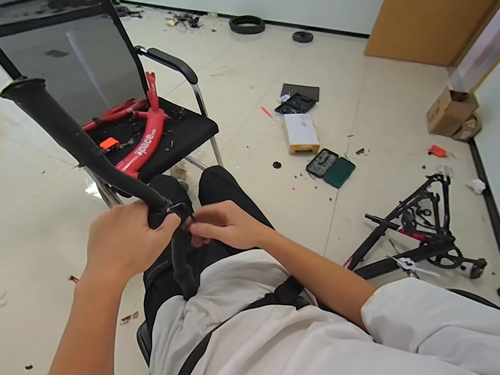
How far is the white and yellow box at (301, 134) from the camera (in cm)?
153.7
